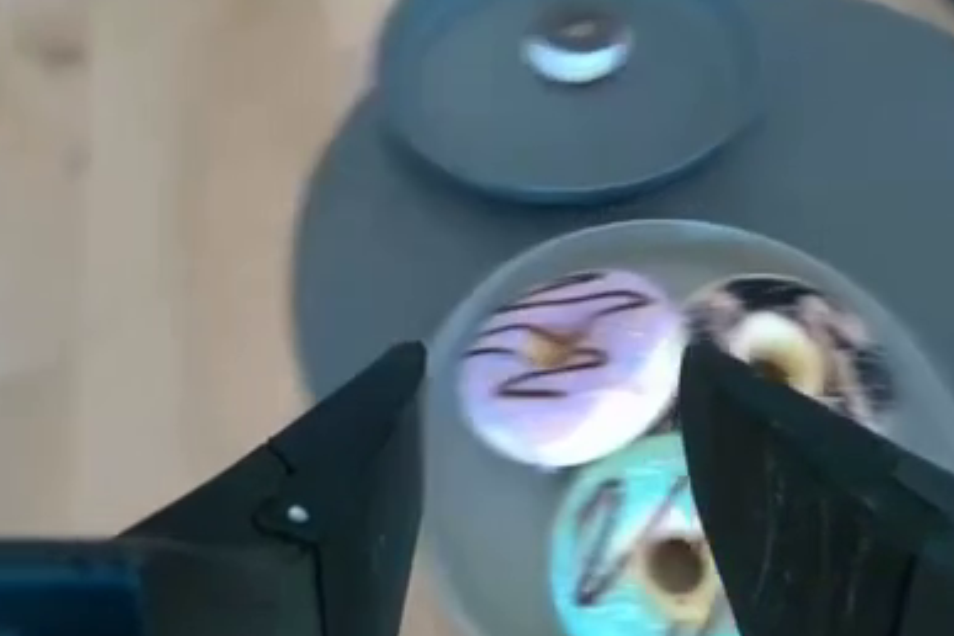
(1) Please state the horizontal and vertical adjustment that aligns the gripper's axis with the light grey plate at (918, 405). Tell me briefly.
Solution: Move 15 centimetres right and 9 centimetres down.
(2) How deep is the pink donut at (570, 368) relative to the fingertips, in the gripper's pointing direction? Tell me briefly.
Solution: That'd be 14 centimetres.
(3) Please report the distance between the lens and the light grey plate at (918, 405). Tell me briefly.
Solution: Close to 29 centimetres.
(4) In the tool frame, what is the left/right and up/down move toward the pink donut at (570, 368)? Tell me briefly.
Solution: It's 2 centimetres right and 7 centimetres down.
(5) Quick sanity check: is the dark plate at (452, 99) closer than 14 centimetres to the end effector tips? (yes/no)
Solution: no
